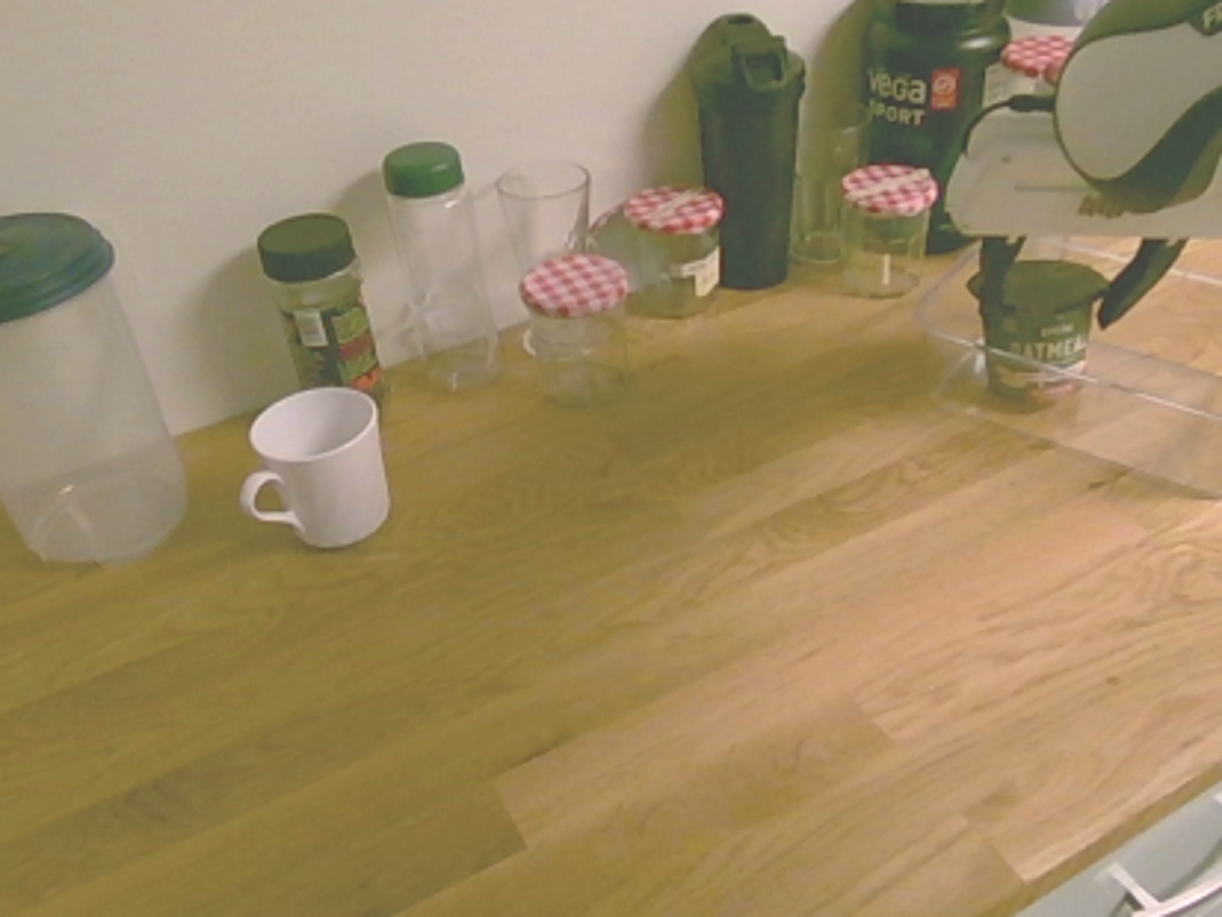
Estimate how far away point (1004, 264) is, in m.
0.777
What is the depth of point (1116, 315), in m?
0.820
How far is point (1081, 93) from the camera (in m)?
0.540
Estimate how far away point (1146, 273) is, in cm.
78.6
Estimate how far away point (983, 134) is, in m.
0.697
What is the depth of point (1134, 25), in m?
0.513
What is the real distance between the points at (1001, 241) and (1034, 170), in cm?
6.4
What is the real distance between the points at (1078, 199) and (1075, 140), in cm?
18.3
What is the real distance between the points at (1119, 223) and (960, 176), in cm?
10.9
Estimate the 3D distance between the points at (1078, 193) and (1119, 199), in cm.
17.8
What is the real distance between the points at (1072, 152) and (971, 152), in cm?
15.7
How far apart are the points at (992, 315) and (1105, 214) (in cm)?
11.1
